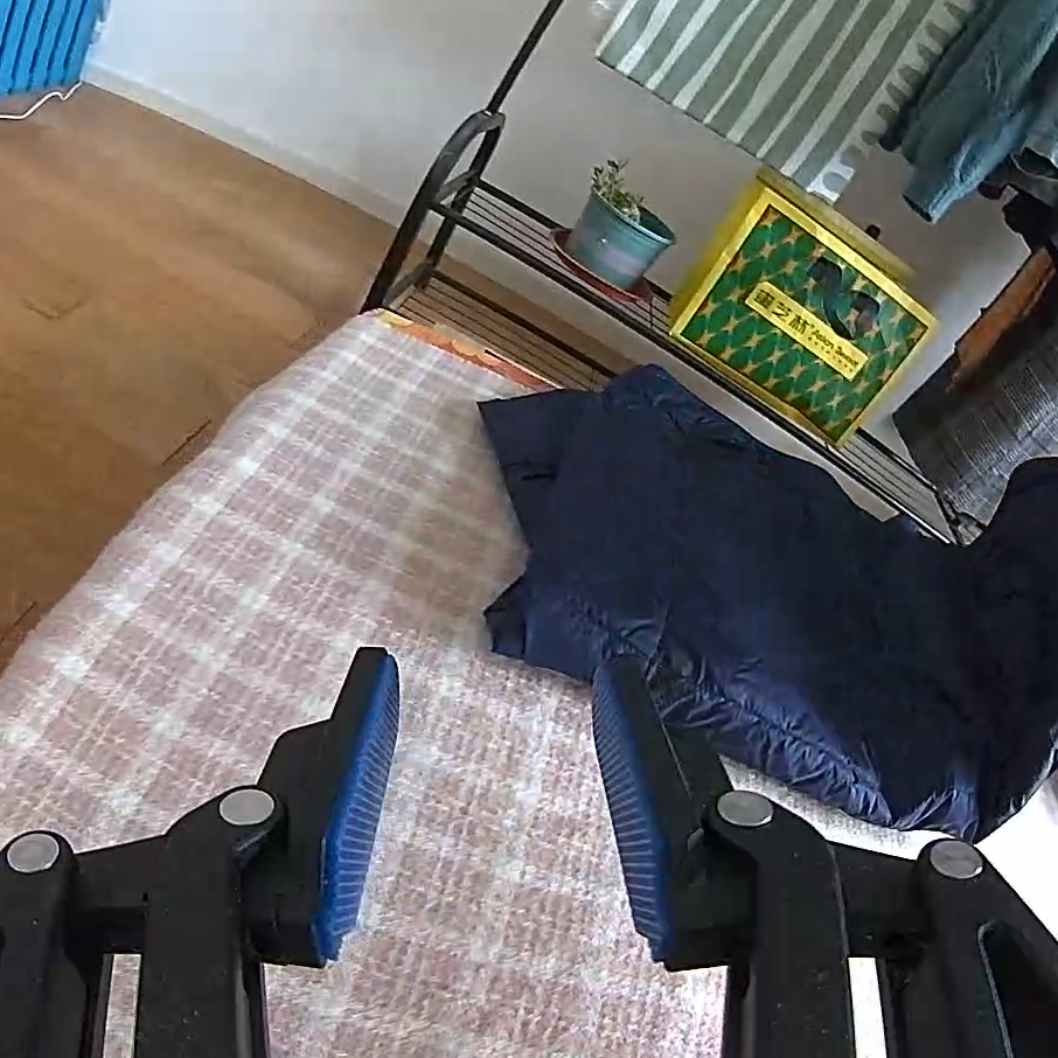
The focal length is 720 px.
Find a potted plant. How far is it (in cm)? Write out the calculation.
Pixel: (614, 238)
Edges: (587, 200), (656, 261)
Size in pixels = √((656 − 587)² + (261 − 200)²) = 92 px
Physical size ≈ 13.4 cm
Depth = focal length × physical size / size in pixels = 720 × 13.4 / 92 = 104.9 cm
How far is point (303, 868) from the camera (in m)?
0.069
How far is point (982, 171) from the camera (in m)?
0.646
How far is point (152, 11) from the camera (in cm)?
127.2
